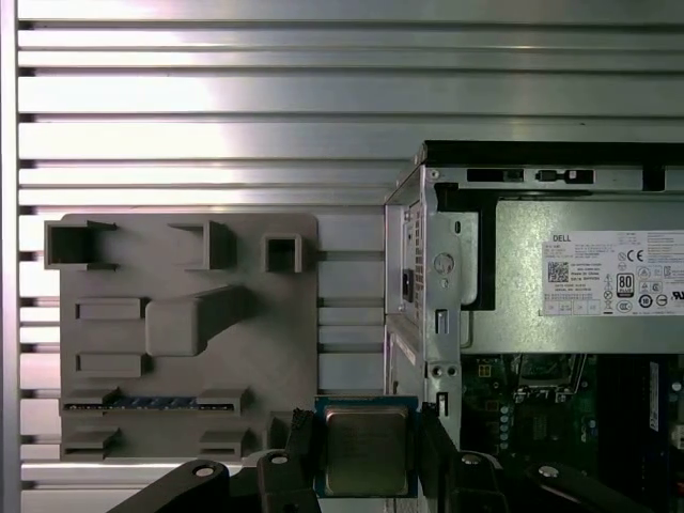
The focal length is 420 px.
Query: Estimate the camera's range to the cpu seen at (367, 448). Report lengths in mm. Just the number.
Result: 145
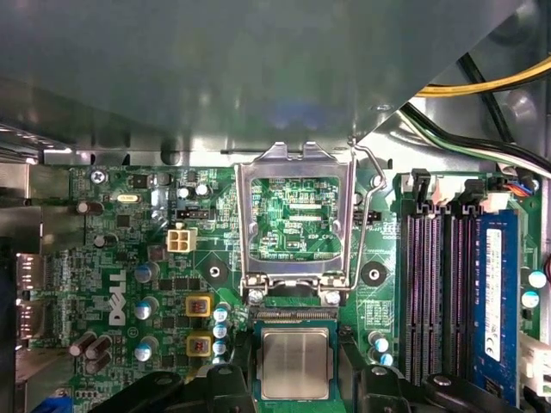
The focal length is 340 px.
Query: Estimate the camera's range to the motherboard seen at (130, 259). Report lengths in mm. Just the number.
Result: 161
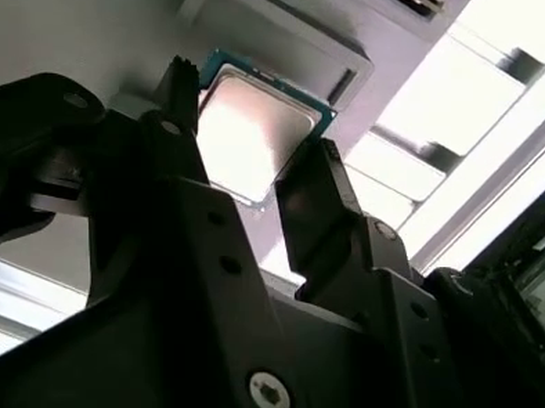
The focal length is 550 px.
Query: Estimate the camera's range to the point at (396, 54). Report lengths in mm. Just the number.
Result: 172
